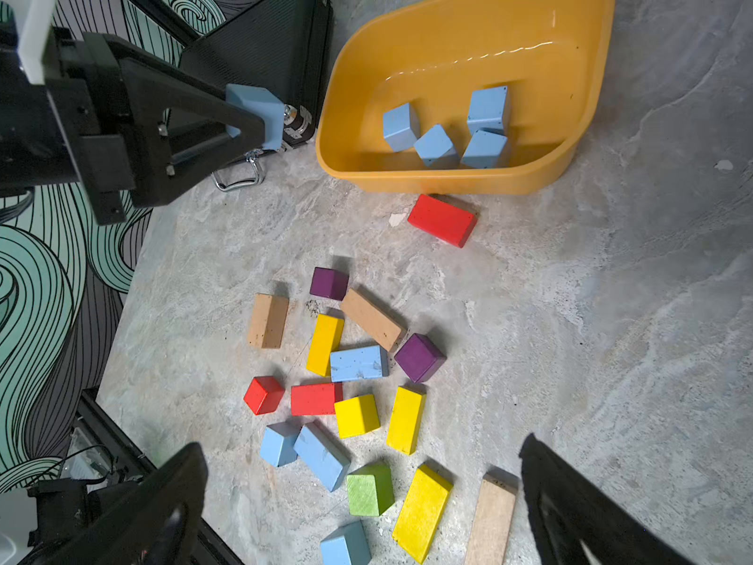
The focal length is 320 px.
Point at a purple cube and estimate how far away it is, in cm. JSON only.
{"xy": [418, 356], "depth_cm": 27.5}
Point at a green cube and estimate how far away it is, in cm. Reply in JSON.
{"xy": [371, 497], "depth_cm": 27.3}
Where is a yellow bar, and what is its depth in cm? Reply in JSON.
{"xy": [327, 334], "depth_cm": 34.6}
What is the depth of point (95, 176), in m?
0.15
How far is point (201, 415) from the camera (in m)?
0.44
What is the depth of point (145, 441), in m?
0.49
